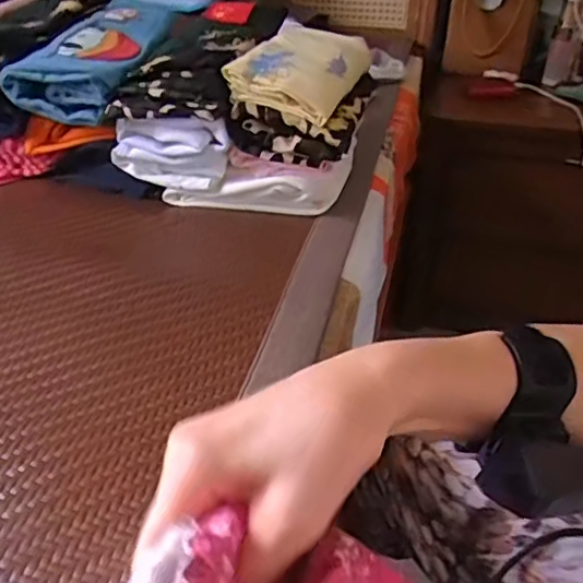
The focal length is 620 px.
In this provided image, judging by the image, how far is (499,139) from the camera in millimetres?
1080

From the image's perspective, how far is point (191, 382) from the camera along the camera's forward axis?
44.5cm

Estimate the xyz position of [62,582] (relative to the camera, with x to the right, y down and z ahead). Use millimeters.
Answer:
(-120, 153, 324)

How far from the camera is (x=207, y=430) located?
0.780 feet

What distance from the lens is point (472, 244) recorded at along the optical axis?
1351 mm

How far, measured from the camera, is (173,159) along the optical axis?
646 mm

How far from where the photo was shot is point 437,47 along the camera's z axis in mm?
1308

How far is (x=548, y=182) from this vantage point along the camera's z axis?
1118 millimetres

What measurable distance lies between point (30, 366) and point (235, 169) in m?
0.309

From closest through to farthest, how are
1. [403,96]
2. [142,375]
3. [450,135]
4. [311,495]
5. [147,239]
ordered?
[311,495] < [142,375] < [147,239] < [403,96] < [450,135]

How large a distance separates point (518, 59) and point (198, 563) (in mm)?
1123

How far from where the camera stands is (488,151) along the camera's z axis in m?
1.113

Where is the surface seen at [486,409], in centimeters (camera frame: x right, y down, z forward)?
(9.4, 5.7, 29.7)

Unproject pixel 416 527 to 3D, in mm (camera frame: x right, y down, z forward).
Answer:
(106, 200, 524)

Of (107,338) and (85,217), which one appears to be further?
(85,217)

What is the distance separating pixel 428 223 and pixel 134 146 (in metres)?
0.868

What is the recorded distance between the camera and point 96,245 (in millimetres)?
616

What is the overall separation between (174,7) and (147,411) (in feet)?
2.839

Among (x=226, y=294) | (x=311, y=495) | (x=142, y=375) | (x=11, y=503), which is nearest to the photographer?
(x=311, y=495)

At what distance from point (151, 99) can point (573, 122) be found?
0.756 meters

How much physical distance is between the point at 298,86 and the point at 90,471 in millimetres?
399

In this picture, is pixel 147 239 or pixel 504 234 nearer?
pixel 147 239
